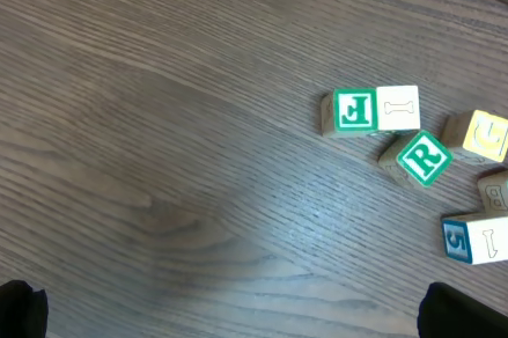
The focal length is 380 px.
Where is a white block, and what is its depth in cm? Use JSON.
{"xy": [478, 233], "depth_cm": 25.4}
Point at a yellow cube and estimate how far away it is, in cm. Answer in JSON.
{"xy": [478, 133], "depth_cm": 25.8}
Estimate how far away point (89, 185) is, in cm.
28.3
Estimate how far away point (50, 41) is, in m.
0.288
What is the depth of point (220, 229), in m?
0.283
